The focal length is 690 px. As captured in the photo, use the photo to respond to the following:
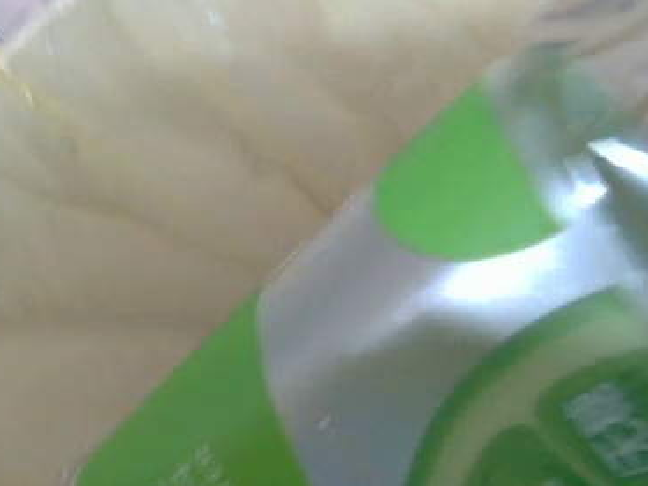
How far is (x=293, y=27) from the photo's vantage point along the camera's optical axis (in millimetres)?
147

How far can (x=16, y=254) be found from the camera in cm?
11.5

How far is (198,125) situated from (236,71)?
0.014 m

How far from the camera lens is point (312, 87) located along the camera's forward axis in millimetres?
154

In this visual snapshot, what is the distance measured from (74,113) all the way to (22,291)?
0.033m

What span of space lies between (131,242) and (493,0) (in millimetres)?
97

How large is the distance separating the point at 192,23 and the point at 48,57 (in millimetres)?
29

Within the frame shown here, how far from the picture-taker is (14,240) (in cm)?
11.5

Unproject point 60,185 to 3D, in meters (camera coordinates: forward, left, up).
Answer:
(0.122, 0.046, 0.010)

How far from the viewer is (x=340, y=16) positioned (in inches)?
5.94

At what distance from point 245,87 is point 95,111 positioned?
3.3 centimetres

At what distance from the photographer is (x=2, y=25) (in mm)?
625

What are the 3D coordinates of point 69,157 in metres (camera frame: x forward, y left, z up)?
(0.124, 0.045, 0.015)

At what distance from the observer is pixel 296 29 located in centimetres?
14.7

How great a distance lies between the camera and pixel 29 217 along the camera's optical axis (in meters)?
0.117

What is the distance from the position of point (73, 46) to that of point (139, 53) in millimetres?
13

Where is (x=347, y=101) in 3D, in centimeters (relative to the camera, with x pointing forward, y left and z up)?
(15.9, -0.5, 3.2)

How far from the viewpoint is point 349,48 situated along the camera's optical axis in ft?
0.505
